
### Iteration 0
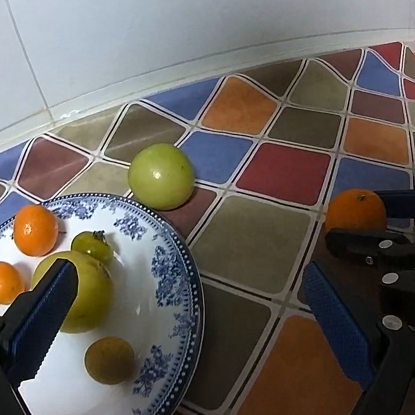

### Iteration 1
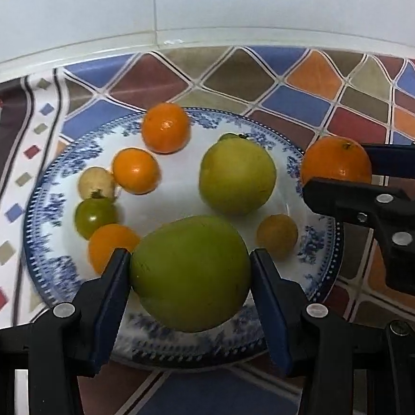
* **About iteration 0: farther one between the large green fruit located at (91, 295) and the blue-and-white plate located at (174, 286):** blue-and-white plate
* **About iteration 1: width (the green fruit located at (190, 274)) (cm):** 4.4
